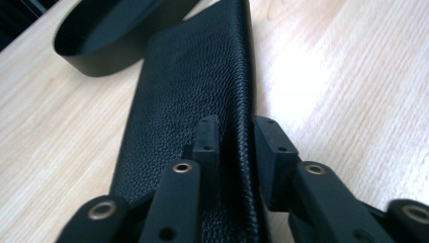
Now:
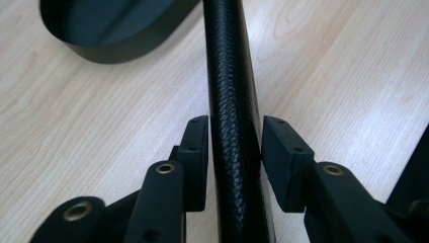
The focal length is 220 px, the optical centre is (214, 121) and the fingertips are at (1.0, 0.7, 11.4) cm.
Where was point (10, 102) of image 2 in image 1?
[21, 121]
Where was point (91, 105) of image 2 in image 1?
[81, 115]
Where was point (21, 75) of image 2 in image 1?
[36, 98]
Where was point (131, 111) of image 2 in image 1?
[114, 116]
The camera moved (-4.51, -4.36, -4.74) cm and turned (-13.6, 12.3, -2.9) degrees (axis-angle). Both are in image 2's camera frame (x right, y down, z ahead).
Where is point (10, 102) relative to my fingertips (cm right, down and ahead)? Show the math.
Same point in image 1: (21, 121)
Lens distortion: small
Without the rotation = (21, 121) rotated by (13.6, -12.3, 2.9) degrees = (-94, 46)
Parallax in x = -94 - 10 = -104 px
Pixels from centre = -94 - 214 = -308 px
Depth = (focal length × move right - pixels from centre × move ahead) / parallax = (220 × (-4.51) - (-308) × (-4.74)) / (-104) = (-992.2 - 1459.92) / (-104) = -2452.12 / (-104) = 23.6 cm
Right of the camera ≈ -22.1 cm
Down from the camera ≈ -2.1 cm
From the fingertips = (right, down, depth) - fingertips = (-22.1, -2.1, 23.6) - (1.0, 0.7, 11.4) = (-23.1, -2.8, 12.2) cm
Between the fingers? no
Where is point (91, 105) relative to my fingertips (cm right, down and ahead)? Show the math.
Same point in image 1: (81, 115)
Lens distortion: small
Without the rotation = (81, 115) rotated by (13.6, -12.3, 2.9) degrees = (-1, 45)
Parallax in x = -1 - 91 = -92 px
Pixels from centre = -1 - 214 = -215 px
Depth = (focal length × move right - pixels from centre × move ahead) / parallax = (220 × (-4.51) - (-215) × (-4.74)) / (-92) = (-992.2 - 1019.1) / (-92) = -2011.3 / (-92) = 21.9 cm
Right of the camera = (x - centre x) × depth / focal length = (91 - 214) × 21.9 / 220 = -12.2 cm
Down from the camera = (y - centre y) × depth / focal length = (105 - 121) × 21.9 / 220 = -1.6 cm
From the fingertips = (right, down, depth) - fingertips = (-12.2, -1.6, 21.9) - (1.0, 0.7, 11.4) = (-13.2, -2.3, 10.5) cm
Between the fingers? no
